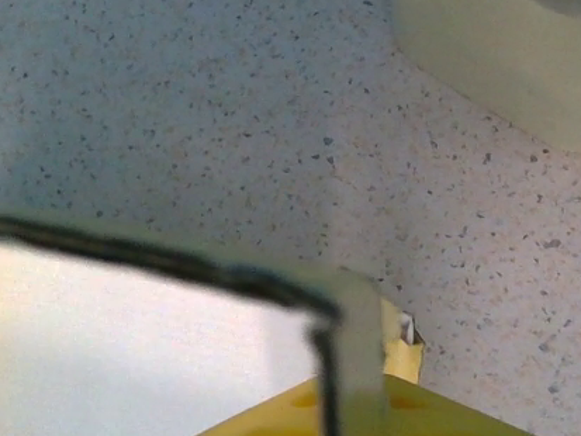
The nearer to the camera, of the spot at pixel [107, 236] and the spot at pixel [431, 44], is the spot at pixel [431, 44].
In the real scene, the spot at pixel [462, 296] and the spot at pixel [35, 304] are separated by 18.4 centimetres, point to point.
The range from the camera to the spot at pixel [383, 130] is 24.6 centimetres.
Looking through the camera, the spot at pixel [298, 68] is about 25.7 centimetres away.
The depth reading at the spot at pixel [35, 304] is 25.1 centimetres.
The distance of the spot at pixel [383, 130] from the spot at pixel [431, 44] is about 4.5 centimetres.
